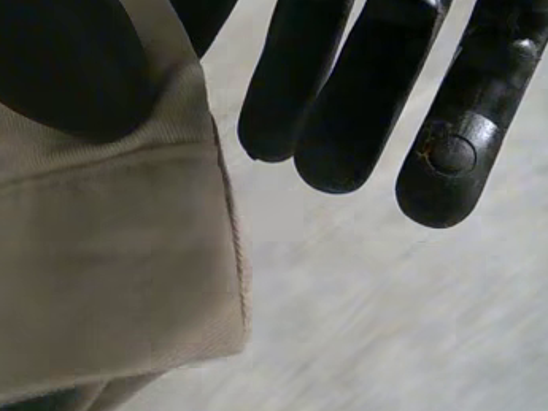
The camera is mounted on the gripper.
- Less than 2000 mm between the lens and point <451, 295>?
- yes
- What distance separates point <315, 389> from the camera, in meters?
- Looks like 0.603 m.
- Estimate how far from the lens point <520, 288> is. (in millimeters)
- Approximately 714 mm.
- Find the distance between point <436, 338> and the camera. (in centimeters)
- Roughly 66.0 cm from the viewpoint.
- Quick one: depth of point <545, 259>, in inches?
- 29.1 in or so.
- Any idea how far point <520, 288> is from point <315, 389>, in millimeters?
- I get 275 mm.
